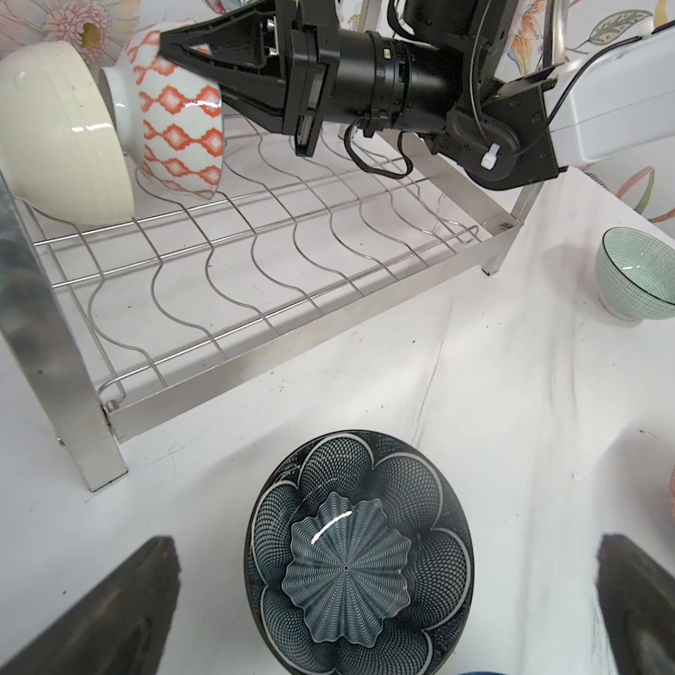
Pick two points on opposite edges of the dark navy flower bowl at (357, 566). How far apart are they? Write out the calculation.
True size ~ 11.4 cm
Opposite edges: (245, 569), (473, 561)
Size in pixels = sqrt((473 - 245)**2 + (569 - 561)**2) = 228 px
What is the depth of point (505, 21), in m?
0.28
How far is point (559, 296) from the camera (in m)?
0.48
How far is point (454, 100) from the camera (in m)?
0.32
